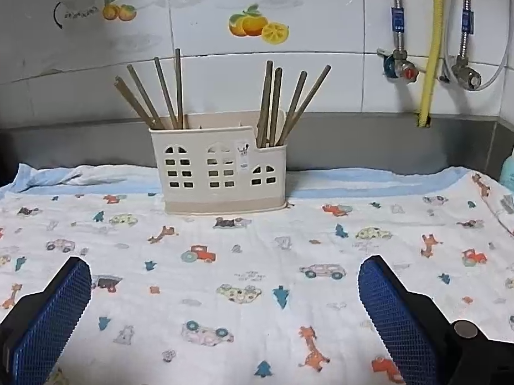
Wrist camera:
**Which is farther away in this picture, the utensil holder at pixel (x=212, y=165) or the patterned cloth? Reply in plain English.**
Between the utensil holder at pixel (x=212, y=165) and the patterned cloth, the more distant from the lens is the utensil holder.

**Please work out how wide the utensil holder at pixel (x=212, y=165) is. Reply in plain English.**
The real width of the utensil holder at pixel (x=212, y=165) is roughly 18.8 cm.

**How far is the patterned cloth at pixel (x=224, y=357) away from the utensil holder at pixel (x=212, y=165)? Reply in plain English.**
The distance from the patterned cloth at pixel (x=224, y=357) to the utensil holder at pixel (x=212, y=165) is 26.8 cm.

